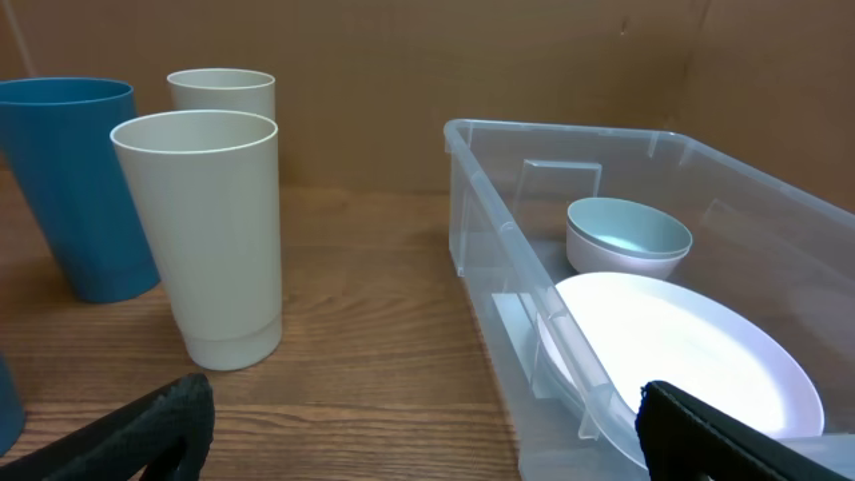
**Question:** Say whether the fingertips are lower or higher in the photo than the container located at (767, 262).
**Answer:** lower

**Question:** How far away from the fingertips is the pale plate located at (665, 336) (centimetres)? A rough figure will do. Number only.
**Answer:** 32

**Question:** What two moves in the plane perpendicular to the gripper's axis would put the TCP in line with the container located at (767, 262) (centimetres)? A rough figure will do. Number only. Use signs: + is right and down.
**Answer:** [30, 11]

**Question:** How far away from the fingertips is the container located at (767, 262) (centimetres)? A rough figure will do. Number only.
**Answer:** 41

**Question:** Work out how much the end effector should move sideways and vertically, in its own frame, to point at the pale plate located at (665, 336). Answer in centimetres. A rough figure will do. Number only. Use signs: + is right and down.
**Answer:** [19, 15]

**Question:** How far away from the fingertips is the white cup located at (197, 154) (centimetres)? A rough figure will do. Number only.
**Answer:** 19

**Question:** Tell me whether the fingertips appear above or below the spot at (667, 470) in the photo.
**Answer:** above

